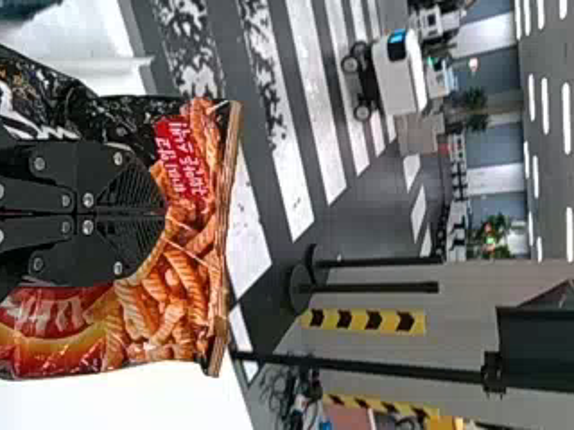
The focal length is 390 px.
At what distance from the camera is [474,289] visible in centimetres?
241.9

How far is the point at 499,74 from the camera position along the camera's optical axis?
12562 mm

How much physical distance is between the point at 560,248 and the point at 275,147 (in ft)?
27.594

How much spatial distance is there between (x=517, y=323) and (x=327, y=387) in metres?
1.604

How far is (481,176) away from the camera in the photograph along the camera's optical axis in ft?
44.599

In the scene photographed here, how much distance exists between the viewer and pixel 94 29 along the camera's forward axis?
48.7cm

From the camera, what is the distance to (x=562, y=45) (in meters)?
6.832

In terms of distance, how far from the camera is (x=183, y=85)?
1.749 meters

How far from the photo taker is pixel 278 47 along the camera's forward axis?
2.627 meters

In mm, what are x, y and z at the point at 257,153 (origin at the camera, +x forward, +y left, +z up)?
(2278, 173, 362)

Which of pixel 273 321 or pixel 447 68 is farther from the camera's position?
pixel 447 68

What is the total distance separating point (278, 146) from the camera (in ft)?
8.254

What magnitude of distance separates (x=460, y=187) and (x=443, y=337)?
1299.0 cm

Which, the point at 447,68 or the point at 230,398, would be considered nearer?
the point at 230,398

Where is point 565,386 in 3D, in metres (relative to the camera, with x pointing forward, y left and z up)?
(1.239, -0.896, -0.551)

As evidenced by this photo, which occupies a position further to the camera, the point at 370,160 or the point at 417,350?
the point at 370,160

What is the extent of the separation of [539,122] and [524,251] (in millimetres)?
4503
